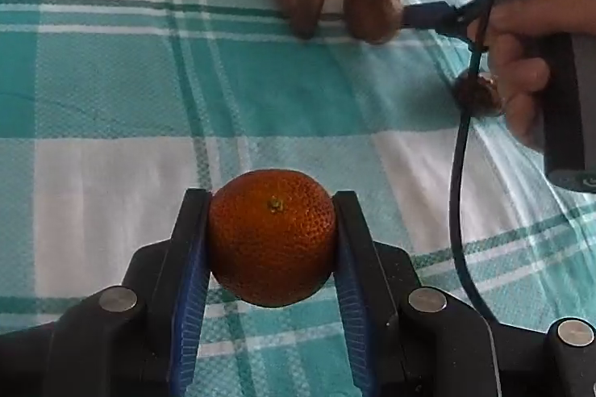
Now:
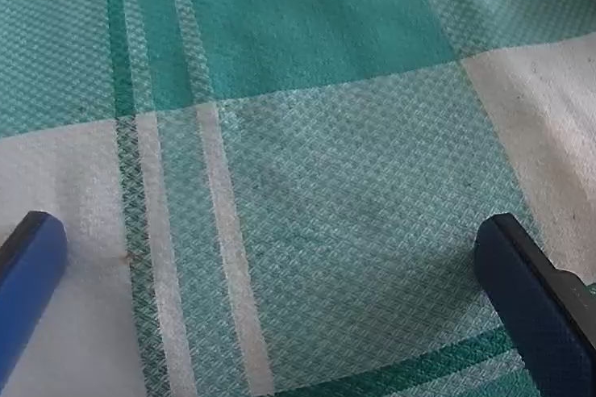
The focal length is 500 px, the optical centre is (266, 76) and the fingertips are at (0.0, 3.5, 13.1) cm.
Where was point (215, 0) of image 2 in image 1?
[240, 78]
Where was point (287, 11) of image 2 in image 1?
[280, 92]
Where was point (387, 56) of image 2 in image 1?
[332, 126]
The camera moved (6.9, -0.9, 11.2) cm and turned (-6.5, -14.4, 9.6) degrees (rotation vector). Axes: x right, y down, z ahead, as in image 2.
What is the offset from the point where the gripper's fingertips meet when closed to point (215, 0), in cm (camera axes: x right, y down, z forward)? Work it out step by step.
Same point in image 1: (240, 78)
Lens distortion: small
Corrected for the turn = (240, 78) rotated by (6.5, 14.4, -9.6) degrees = (363, 14)
Shift in x = 363 - 215 = 148 px
Pixels from centre = 363 - 266 = 97 px
Depth = (focal length · move right - pixels from centre · move ahead) / shift = (500 · 6.9 - 97 · 11.2) / 148 = (3450 - 1086.4) / 148 = 2363.6 / 148 = 16.0 cm
Right of the camera = (x - centre x) · depth / focal length = (215 - 266) · 16.0 / 500 = -1.6 cm
Down from the camera = (y - centre y) · depth / focal length = (0 - 76) · 16.0 / 500 = -2.4 cm
Offset = (right, down, depth) - fingertips = (-1.6, -2.4, 16.0) - (0.0, 3.5, 13.1) = (-1.6, -5.9, 2.9) cm
Would closing now pinch that exact spot? no
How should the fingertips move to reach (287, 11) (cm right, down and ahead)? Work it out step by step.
Same point in image 1: (280, 92)
Lens distortion: small
Corrected for the turn = (280, 92) rotated by (6.5, 14.4, -9.6) degrees = (407, 21)
Shift in x = 407 - 287 = 120 px
Pixels from centre = 407 - 266 = 141 px
Depth = (focal length · move right - pixels from centre · move ahead) / shift = (500 · 6.9 - 141 · 11.2) / 120 = (3450 - 1579.2) / 120 = 1870.8 / 120 = 15.6 cm
Right of the camera = (x - centre x) · depth / focal length = (287 - 266) · 15.6 / 500 = 0.7 cm
Down from the camera = (y - centre y) · depth / focal length = (11 - 76) · 15.6 / 500 = -2.0 cm
Offset = (right, down, depth) - fingertips = (0.7, -2.0, 15.6) - (0.0, 3.5, 13.1) = (0.7, -5.5, 2.5) cm
Would closing now pinch that exact spot? no
